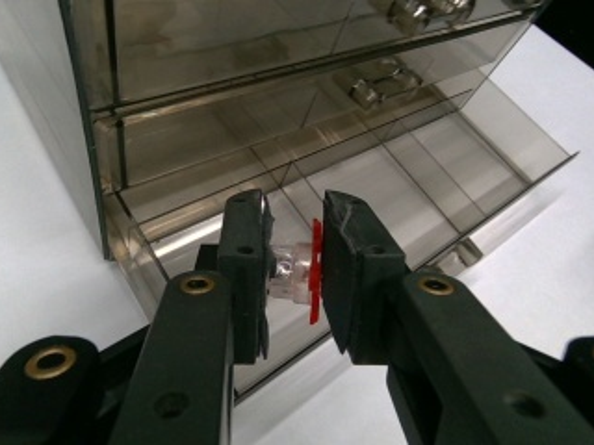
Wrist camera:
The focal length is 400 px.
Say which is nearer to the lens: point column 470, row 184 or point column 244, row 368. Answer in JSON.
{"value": "point column 244, row 368"}
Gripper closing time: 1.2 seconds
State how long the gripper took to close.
The gripper took 1.2 seconds to close.
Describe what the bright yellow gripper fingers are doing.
The gripper fingers are black, not bright yellow, and they are holding a small clear and red object.
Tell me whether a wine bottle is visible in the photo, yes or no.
No, there isn't one.
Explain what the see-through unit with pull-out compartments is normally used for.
It is normally used for storing and organizing small items.
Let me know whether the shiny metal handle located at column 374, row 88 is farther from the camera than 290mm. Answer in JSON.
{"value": false}
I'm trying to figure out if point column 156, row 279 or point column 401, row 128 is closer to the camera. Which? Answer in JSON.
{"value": "point column 156, row 279"}
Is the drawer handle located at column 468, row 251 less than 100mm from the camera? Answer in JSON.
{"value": false}
